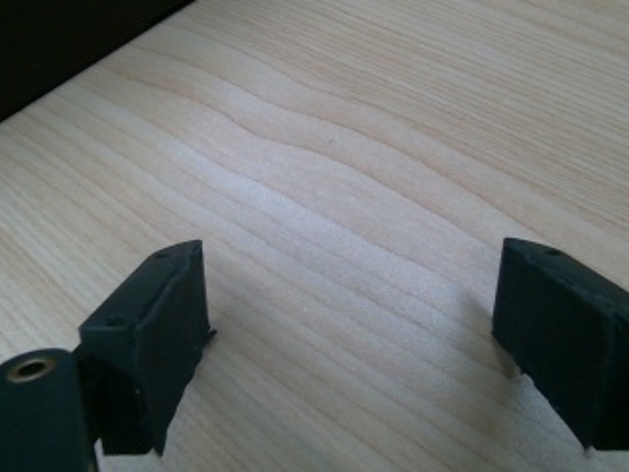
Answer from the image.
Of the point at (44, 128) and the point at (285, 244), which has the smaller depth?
the point at (285, 244)
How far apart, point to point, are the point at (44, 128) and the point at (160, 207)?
~5.3 cm
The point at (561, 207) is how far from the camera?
~12.2 cm
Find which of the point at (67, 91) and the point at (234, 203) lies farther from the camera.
the point at (67, 91)
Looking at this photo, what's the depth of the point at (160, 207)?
~12.2 cm
